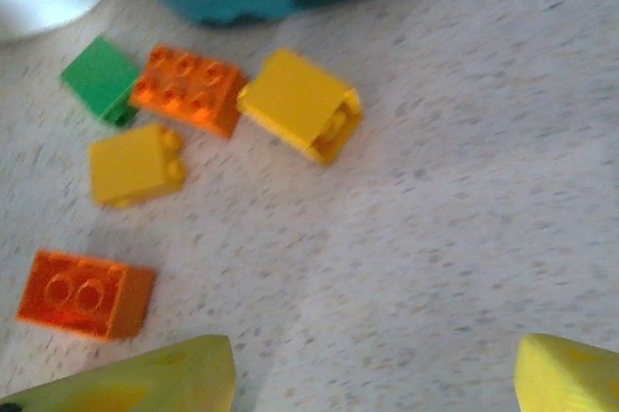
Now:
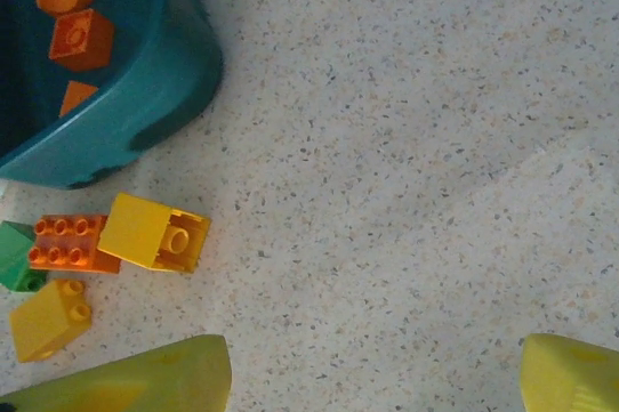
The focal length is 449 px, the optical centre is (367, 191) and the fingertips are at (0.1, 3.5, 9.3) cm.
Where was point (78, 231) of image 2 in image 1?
[204, 78]
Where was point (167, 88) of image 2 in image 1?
out of view
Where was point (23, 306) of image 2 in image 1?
[107, 141]
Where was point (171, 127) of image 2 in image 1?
out of view
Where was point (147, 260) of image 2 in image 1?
[305, 139]
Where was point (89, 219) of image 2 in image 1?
[224, 70]
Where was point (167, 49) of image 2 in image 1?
out of view
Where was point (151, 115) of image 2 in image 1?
out of view
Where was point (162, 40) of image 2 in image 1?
out of view
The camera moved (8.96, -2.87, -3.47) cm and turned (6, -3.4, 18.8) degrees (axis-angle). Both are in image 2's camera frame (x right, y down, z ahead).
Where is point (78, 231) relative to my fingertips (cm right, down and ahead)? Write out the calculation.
In image 1: (204, 78)
Lens distortion: small
Corrected for the turn = (204, 78) rotated by (-6, 3.4, -18.8) degrees = (216, 180)
Shift in x = 216 - 78 = 138 px
Pixels from centre = 216 - 367 = -151 px
Depth = (focal length × move right - pixels from centre × move ahead) / shift = (449 × 8.96 - (-151) × (-3.47)) / 138 = (4023.04 - 523.97) / 138 = 3499.07 / 138 = 25.4 cm
Right of the camera ≈ -16.6 cm
Down from the camera ≈ 2.3 cm
From the fingertips = (right, down, depth) - fingertips = (-16.6, 2.3, 25.4) - (0.1, 3.5, 9.3) = (-16.7, -1.2, 16.1) cm
Would closing now pinch that exact spot? no
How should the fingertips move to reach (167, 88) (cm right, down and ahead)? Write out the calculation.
In image 1: out of view, so can't triangulate
Depth by eye ≈ 22.8 cm
Right of the camera = (x - centre x) × depth / focal length = (167 - 367) × 22.8 / 449 = -10.2 cm
Down from the camera = (y - centre y) × depth / focal length = (88 - 191) × 22.8 / 449 = -5.2 cm
From the fingertips = (right, down, depth) - fingertips = (-10.2, -5.2, 22.8) - (0.1, 3.5, 9.3) = (-10.3, -8.7, 13.5) cm
Would closing now pinch that exact spot? no
